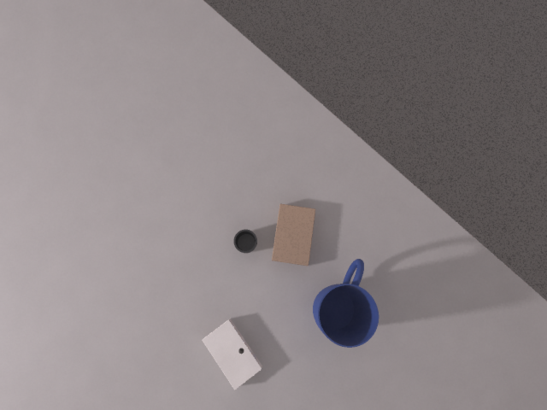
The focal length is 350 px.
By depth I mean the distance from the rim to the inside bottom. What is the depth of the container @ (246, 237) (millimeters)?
25 millimetres.

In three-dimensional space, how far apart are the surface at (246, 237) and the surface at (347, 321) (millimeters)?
206 millimetres.

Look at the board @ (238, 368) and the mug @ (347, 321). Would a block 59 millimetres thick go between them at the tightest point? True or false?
True.

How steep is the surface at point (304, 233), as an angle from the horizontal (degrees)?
0 deg.

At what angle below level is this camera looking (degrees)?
78 deg.

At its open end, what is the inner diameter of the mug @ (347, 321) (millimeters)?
75 millimetres.

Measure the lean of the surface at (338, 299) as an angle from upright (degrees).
90 deg.

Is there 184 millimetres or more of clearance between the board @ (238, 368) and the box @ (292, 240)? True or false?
False.

